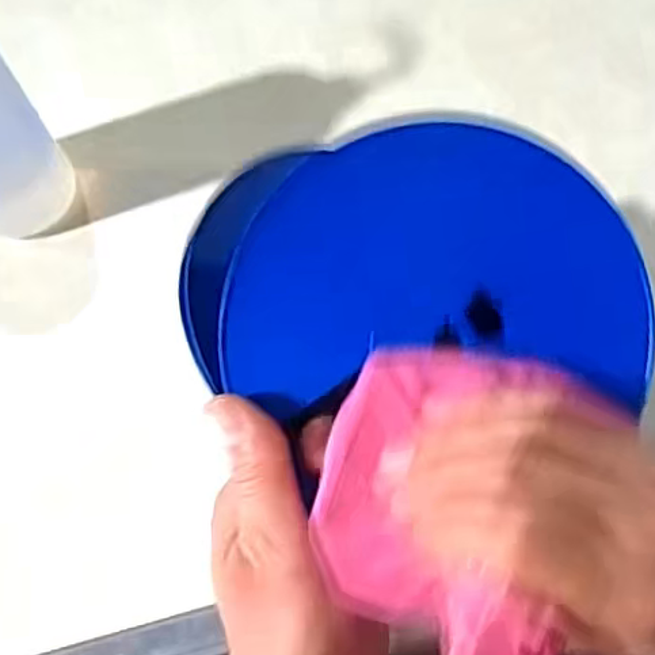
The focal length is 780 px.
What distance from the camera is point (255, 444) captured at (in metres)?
0.291

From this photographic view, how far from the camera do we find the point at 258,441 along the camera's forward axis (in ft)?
0.954

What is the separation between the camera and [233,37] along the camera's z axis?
1.864 ft

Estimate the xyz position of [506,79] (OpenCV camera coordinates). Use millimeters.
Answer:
(125, -168, 532)

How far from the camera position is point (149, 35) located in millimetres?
572

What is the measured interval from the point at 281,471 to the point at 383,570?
0.171 ft

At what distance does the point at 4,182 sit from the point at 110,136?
0.269 ft

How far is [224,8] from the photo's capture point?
583 mm

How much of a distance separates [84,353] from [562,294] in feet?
0.963

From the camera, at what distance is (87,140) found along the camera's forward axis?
1.725ft

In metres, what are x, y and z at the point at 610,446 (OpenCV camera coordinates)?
(0.097, 0.041, 0.252)

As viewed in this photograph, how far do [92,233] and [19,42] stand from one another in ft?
0.483

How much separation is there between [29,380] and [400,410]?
0.891 feet

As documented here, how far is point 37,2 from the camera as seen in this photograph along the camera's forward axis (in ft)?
1.936

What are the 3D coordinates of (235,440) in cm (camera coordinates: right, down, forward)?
(-3.2, 4.2, 29.0)

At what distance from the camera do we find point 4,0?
0.587m

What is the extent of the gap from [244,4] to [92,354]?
0.277m

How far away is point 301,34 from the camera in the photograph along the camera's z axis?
1.851 ft
